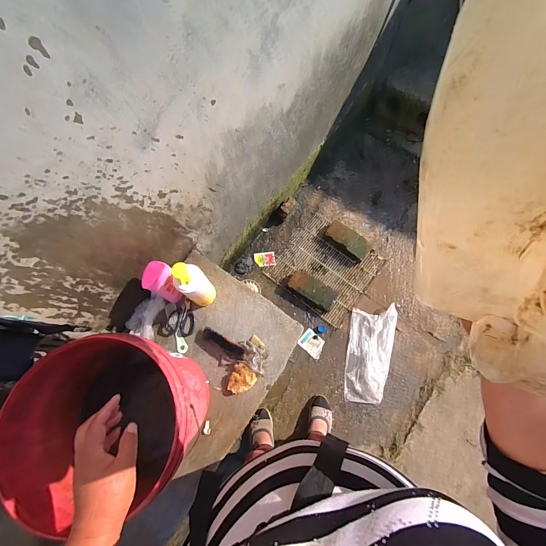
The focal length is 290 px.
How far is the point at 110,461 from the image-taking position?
1.197 feet

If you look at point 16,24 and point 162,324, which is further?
point 162,324

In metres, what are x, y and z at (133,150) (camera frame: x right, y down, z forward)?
(-0.269, -0.235, 0.558)

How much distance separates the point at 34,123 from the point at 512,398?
2.014 feet

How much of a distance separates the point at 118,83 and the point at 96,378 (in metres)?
0.624

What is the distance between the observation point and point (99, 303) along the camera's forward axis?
0.761 m

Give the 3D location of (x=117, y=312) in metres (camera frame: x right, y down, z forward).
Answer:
(-0.483, 0.122, 0.902)

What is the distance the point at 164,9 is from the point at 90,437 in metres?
0.625

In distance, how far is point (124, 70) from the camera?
1.486 feet

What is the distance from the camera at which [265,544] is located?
0.223 meters

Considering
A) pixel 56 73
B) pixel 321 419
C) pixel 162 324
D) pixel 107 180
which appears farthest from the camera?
pixel 321 419

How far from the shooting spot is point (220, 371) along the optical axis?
88.3cm

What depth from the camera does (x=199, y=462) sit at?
806 mm

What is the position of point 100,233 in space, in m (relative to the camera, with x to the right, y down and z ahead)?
(-0.364, -0.084, 0.612)

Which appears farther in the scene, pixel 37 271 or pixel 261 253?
pixel 261 253

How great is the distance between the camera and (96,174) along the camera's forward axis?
1.707 ft

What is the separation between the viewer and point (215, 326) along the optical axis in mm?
927

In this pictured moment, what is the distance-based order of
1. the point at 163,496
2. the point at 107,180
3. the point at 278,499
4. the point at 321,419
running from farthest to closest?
the point at 321,419
the point at 163,496
the point at 107,180
the point at 278,499

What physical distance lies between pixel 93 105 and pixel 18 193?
0.567ft

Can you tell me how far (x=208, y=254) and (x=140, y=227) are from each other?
482 millimetres

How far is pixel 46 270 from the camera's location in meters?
0.566

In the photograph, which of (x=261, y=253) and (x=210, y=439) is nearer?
(x=210, y=439)

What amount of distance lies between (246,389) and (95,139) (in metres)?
0.706
